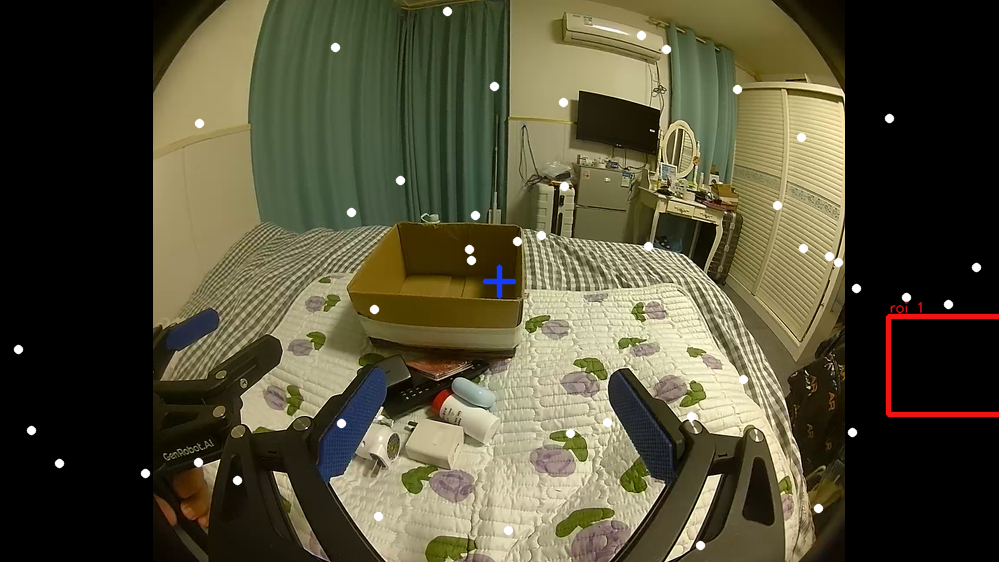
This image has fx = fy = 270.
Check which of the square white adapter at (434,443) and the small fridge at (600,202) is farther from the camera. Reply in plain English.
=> I'd go with the small fridge.
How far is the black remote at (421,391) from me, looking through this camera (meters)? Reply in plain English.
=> About 0.297 m from the camera.
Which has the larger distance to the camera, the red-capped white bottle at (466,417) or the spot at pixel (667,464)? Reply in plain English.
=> the red-capped white bottle at (466,417)
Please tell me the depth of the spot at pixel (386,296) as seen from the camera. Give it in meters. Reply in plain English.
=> I'd estimate 0.292 m.
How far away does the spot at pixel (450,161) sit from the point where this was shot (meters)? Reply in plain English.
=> 2.107 m.
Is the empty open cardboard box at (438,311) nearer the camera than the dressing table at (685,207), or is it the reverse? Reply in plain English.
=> the empty open cardboard box
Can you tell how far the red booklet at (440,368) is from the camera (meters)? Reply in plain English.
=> The depth is 0.315 m.
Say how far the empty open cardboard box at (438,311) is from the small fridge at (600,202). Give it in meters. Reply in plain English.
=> About 1.808 m.
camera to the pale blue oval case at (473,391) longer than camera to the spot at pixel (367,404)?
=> Yes.
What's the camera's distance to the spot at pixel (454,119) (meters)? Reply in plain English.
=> Somewhere near 1.931 m.
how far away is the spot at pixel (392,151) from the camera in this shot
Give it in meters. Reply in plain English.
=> About 1.876 m.
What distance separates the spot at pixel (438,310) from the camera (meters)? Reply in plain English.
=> Estimated at 0.300 m.
